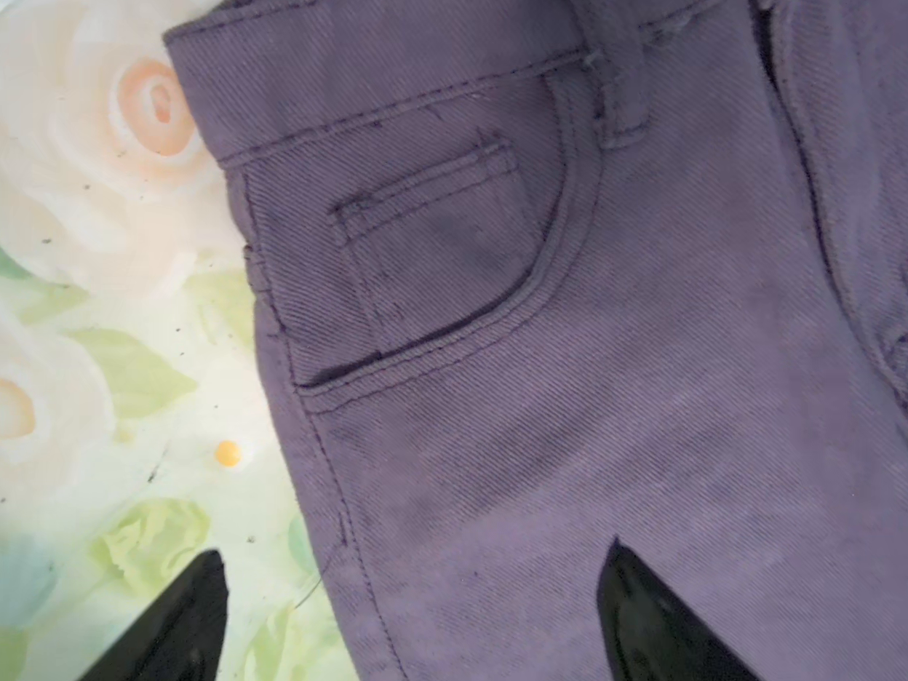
Which way to the trousers near 668,139 from the tool tip, left or right? -> right
Hey, is the hand aimed at the stitched patch pocket near 440,244 to within about 1 cm? Return a boolean. -> False
After a 20 cm push forward along its pointing axis, is the end effector still shy of the trousers near 668,139? Return a boolean. -> False
Looking through the gripper camera, what's the vertical distance between the gripper's aim line and the trousers near 668,139, in cm? Count down as positive. -> -5.3
